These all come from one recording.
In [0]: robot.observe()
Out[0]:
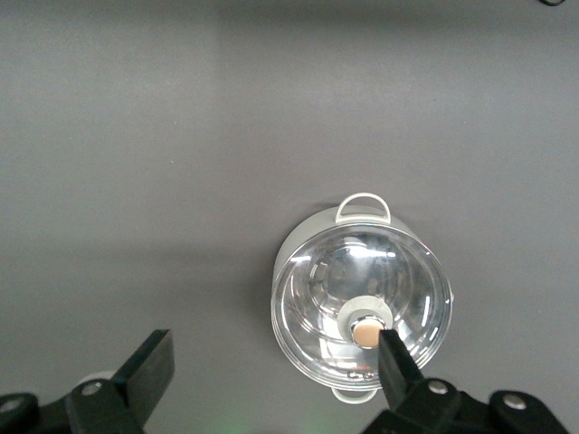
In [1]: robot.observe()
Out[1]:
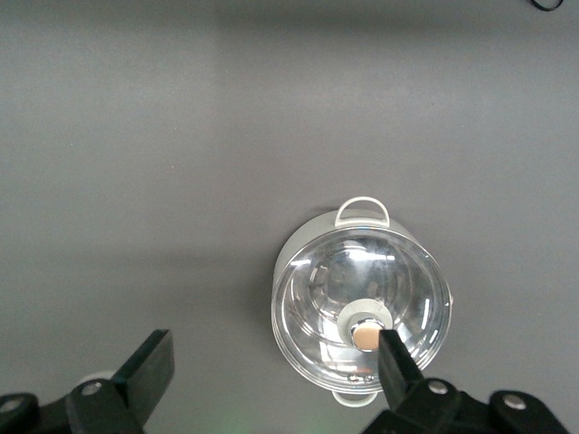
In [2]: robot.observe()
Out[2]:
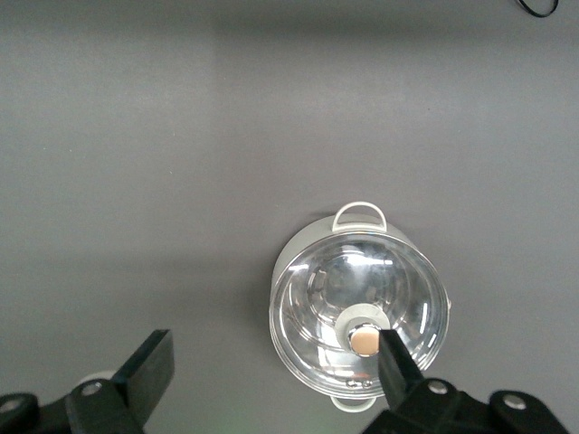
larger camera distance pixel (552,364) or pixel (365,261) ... pixel (552,364)
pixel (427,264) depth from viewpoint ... 0.45 m
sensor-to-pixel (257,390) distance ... 0.63 m
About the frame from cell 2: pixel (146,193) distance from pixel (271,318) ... 0.29 m
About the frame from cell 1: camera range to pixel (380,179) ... 0.56 m
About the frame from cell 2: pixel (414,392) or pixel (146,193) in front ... pixel (414,392)
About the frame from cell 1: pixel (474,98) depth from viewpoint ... 0.54 m
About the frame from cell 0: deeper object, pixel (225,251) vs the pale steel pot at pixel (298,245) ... pixel (225,251)
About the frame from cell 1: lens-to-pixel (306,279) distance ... 0.54 m
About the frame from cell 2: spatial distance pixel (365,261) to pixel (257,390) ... 0.32 m
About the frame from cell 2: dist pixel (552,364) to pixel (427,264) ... 0.39 m
